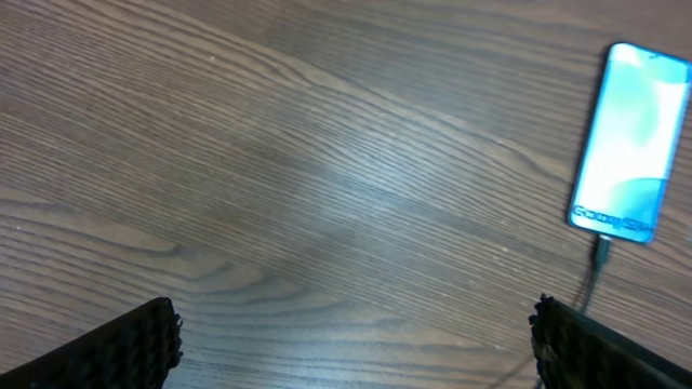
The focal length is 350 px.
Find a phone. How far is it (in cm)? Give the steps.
Position in the image: (623, 174)
Edges: (608, 234), (654, 52)
Size in the image = sqrt((654 - 608)**2 + (234 - 52)**2) = 188 px
Actual size ~ 15.5 cm
Depth = focal length * actual size / size in the image = 350 * 15.5 / 188 = 28.9 cm
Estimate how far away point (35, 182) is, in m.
0.25
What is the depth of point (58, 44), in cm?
25.1
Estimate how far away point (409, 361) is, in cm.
28.0
